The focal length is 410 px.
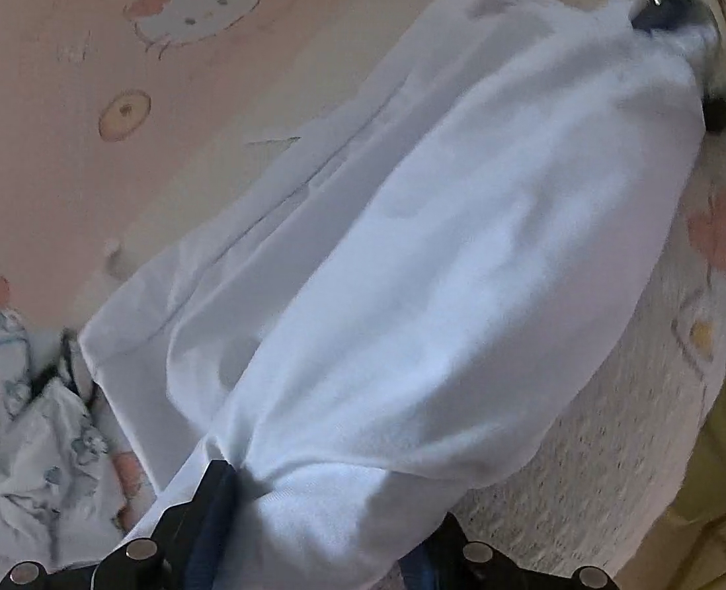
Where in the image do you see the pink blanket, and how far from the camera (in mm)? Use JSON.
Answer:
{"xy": [6, 133], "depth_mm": 319}

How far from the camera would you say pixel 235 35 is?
0.39 meters

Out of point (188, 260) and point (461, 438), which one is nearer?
point (461, 438)

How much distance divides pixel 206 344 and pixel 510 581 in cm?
14.9

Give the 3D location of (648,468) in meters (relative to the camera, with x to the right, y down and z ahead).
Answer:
(0.098, 0.051, 0.102)

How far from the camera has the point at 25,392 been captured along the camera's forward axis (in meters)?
0.19

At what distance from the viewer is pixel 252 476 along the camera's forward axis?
0.326 feet

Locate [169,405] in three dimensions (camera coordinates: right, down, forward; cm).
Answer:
(-8.6, 4.7, 16.1)

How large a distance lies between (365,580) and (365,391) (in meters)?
0.04

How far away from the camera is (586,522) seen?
0.10 meters

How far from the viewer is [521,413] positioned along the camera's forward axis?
0.08 metres

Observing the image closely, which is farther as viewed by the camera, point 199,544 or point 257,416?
point 257,416

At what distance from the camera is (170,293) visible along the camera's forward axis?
0.19 meters

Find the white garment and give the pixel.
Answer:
(416, 285)

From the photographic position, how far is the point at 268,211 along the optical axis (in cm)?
20.7

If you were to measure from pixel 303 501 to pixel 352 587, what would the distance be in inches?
0.96

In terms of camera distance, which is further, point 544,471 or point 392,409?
point 544,471

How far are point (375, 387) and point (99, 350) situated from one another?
0.15 metres

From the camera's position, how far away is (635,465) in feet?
0.34
